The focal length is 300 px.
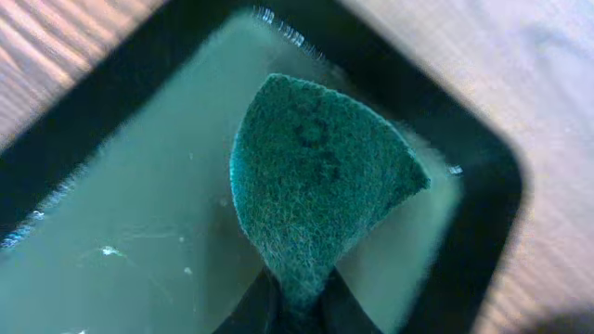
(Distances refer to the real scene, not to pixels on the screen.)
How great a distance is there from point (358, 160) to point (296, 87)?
1.03 inches

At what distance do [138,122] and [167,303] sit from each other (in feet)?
0.274

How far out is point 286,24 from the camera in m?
0.167

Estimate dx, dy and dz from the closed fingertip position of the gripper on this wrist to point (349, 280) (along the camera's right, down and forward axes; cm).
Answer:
(2.7, 2.5, 6.2)

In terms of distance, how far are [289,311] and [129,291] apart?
0.093 m

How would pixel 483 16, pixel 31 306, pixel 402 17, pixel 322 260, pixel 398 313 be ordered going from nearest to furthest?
pixel 322 260, pixel 31 306, pixel 398 313, pixel 402 17, pixel 483 16

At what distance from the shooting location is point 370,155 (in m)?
0.078

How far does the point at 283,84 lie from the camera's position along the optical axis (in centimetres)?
8.3

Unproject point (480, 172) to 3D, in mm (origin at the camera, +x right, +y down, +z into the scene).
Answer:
(101, 2, 168)

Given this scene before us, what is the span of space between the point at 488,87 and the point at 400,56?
0.364ft

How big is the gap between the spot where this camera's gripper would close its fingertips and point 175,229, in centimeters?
7.1

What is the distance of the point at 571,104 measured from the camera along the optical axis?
0.234 meters

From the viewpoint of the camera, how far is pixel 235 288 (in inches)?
5.56

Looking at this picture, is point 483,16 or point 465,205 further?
point 483,16

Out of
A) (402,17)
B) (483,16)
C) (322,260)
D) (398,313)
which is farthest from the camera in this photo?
(483,16)

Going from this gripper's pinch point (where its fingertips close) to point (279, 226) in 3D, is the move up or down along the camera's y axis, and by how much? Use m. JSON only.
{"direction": "up", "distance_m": 0.019}

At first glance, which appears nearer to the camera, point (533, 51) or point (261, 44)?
point (261, 44)

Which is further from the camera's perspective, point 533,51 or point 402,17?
point 533,51

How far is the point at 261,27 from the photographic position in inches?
6.56

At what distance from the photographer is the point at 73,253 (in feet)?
0.411

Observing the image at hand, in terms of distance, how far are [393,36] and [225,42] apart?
109 millimetres

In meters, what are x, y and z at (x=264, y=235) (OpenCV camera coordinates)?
(-0.009, 0.016, 0.074)

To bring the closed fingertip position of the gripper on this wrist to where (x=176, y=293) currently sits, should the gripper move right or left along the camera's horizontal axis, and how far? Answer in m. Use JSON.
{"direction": "left", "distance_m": 0.054}

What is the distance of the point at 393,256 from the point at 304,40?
0.428 feet

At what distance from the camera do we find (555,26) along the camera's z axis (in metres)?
0.244

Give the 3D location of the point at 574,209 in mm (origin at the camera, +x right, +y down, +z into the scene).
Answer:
(200, 30, 216)

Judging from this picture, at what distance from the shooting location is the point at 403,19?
203mm
